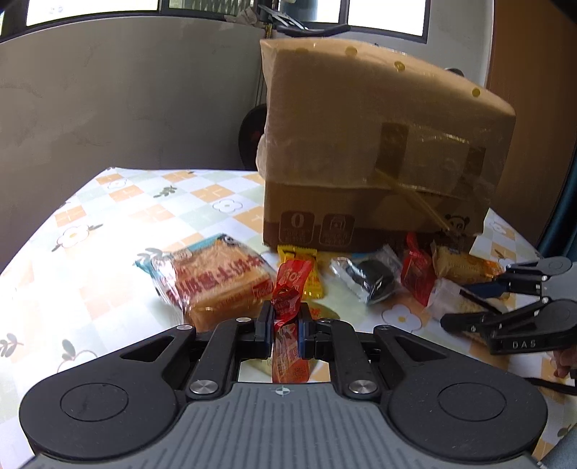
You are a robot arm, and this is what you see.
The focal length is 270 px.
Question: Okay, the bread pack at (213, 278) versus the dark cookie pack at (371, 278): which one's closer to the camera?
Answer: the bread pack

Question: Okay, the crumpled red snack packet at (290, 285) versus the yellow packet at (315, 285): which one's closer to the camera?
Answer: the crumpled red snack packet

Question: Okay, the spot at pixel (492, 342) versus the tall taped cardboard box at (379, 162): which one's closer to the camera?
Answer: the spot at pixel (492, 342)

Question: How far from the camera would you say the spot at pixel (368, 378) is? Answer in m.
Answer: 0.064 metres

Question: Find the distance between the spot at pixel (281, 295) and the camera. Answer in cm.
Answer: 13.5 centimetres

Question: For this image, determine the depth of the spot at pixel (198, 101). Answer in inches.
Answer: 42.5 inches

